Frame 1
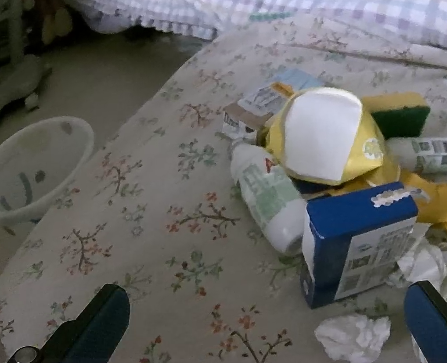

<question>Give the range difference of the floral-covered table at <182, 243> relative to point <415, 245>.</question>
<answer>55 mm</answer>
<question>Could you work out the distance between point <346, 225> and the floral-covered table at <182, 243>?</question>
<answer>124 mm</answer>
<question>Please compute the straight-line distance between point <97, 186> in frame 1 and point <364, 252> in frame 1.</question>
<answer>242 mm</answer>
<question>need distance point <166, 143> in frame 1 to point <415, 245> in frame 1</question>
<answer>255 mm</answer>
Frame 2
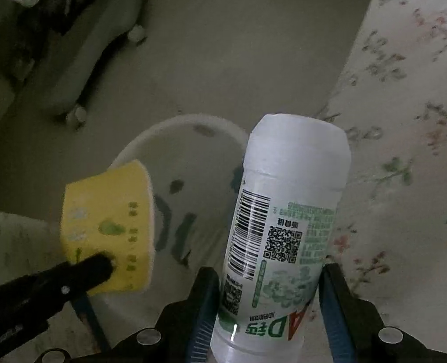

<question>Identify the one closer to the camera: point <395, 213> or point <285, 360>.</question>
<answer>Point <285, 360></answer>
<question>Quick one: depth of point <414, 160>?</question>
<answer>138 mm</answer>
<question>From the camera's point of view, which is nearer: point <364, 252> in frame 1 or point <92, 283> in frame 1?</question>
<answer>Point <364, 252> in frame 1</answer>
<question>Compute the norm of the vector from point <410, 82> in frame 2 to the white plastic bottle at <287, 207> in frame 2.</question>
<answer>146 mm</answer>
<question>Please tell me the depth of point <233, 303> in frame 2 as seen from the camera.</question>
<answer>102 mm</answer>
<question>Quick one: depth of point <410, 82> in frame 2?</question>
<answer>160 mm</answer>
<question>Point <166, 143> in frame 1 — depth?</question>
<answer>309 mm</answer>
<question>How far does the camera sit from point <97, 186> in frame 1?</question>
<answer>271 mm</answer>
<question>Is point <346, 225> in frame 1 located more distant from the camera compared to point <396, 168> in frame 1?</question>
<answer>No</answer>
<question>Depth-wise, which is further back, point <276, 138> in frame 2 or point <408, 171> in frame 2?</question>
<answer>Point <408, 171> in frame 2</answer>
